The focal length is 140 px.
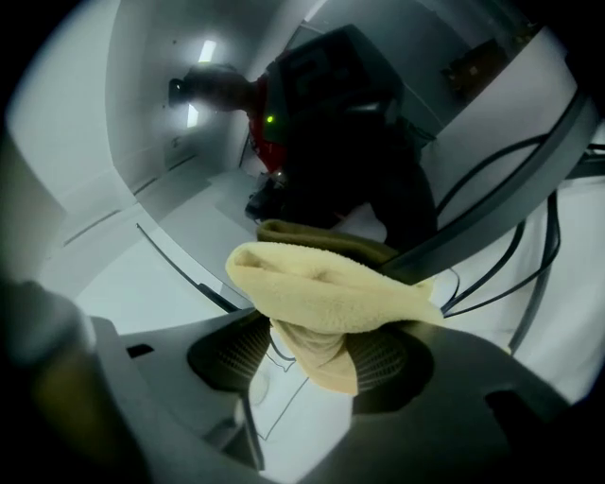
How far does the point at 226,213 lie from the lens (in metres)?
2.608

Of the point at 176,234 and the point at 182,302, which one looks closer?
the point at 182,302

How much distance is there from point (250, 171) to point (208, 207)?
5.594 feet

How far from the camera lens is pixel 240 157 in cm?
345.6

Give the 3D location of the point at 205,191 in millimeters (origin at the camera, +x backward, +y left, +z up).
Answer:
(-2734, 2158, 1012)

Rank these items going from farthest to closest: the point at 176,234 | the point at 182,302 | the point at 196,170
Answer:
1. the point at 196,170
2. the point at 176,234
3. the point at 182,302

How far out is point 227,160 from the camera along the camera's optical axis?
3357mm

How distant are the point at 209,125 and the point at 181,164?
3.201 feet

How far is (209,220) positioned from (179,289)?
1322 millimetres

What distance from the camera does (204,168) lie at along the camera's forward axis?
9.494ft

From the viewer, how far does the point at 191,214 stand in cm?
221.1

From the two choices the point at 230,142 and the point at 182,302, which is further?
the point at 230,142

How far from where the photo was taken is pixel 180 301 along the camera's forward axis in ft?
4.431

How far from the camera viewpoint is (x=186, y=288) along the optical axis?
1483 mm

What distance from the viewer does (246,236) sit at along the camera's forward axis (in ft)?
8.161

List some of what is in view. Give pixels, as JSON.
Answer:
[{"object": "cloth", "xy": [326, 283]}]

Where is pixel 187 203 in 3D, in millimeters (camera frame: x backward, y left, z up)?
(-2311, 2253, 652)

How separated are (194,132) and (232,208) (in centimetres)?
170.2
